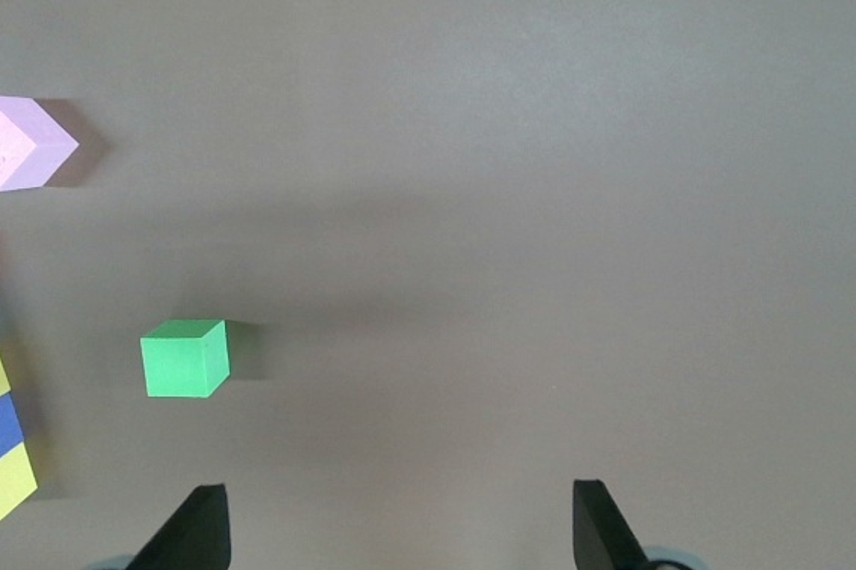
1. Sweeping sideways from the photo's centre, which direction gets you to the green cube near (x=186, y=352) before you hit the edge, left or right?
left
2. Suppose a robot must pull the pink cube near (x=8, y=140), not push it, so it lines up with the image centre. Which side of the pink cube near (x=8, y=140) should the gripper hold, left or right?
right
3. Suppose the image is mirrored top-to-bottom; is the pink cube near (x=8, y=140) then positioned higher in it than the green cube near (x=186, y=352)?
no
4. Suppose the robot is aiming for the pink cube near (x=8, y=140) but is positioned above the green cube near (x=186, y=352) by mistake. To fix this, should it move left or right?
left
